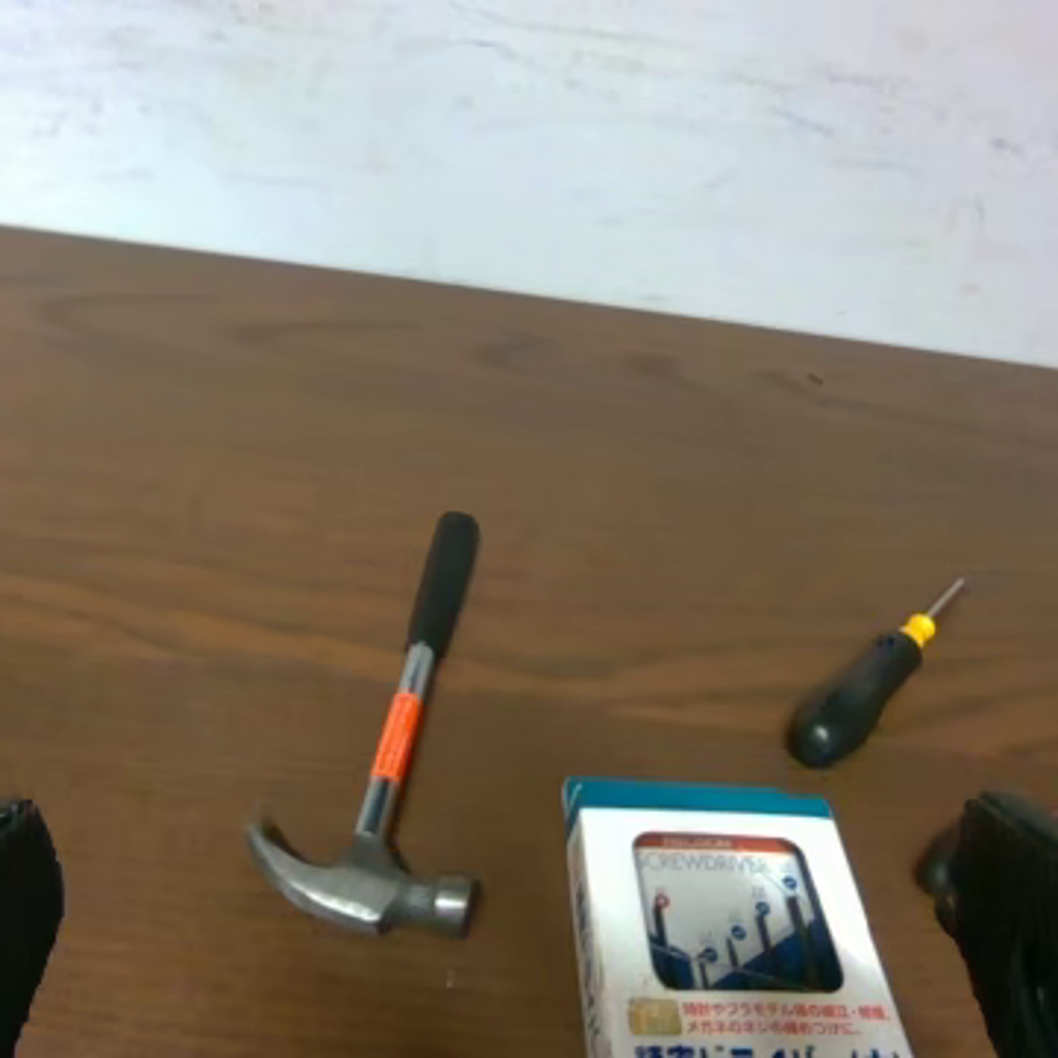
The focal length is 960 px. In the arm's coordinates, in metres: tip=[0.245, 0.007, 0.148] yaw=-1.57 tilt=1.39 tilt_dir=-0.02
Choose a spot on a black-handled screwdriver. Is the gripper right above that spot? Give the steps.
Black-handled screwdriver: pixel (836, 718)
Where the gripper would land: below the image
Error right in the image ≈ 0.129 m
Error up in the image ≈ 0.166 m
Image right, in the arm's axes = (cos(yaw), sin(yaw)) = (cos(-1.57), sin(-1.57)) = (0.001, -1.000)
Image up, in the arm's axes = (-sin(yaw), cos(yaw)) = (1.000, 0.001)
Move = error right × image right + error up × image up = 0.129 × (0.001, -1.000) + 0.166 × (1.000, 0.001) = (0.166, -0.129) m
New position = tip + move = (0.245, 0.007) + (0.166, -0.129) = (0.411, -0.122) m
Distance to move = √(0.166² + (-0.129)²) = 0.210 m
Lined up (within 0.02 m)? 0.210 ≥ 0.02, so no
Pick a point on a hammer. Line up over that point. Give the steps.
Hammer: pixel (365, 894)
Where the gripper would land: below the image
Error right in the image ≈ -0.019 m
Error up in the image ≈ 0.093 m
Image right, in the arm's axes = (cos(yaw), sin(yaw)) = (cos(-1.57), sin(-1.57)) = (0.001, -1.000)
Image up, in the arm's axes = (-sin(yaw), cos(yaw)) = (1.000, 0.001)
Move = error right × image right + error up × image up = -0.019 × (0.001, -1.000) + 0.093 × (1.000, 0.001) = (0.093, 0.019) m
New position = tip + move = (0.245, 0.007) + (0.093, 0.019) = (0.338, 0.026) m
Distance to move = √(0.093² + 0.019²) = 0.095 m
Lined up already (within 0.02 m)? 0.095 ≥ 0.02, so no
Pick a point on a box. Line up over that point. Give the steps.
Box: pixel (733, 971)
Where the gripper would land: below the image
Error right in the image ≈ 0.075 m
Error up in the image ≈ 0.073 m
Image right, in the arm's axes = (cos(yaw), sin(yaw)) = (cos(-1.57), sin(-1.57)) = (0.001, -1.000)
Image up, in the arm's axes = (-sin(yaw), cos(yaw)) = (1.000, 0.001)
Move = error right × image right + error up × image up = 0.075 × (0.001, -1.000) + 0.073 × (1.000, 0.001) = (0.073, -0.075) m
New position = tip + move = (0.245, 0.007) + (0.073, -0.075) = (0.318, -0.068) m
Distance to move = √(0.073² + (-0.075)²) = 0.105 m
Lined up already (within 0.02 m)? 0.105 ≥ 0.02, so no
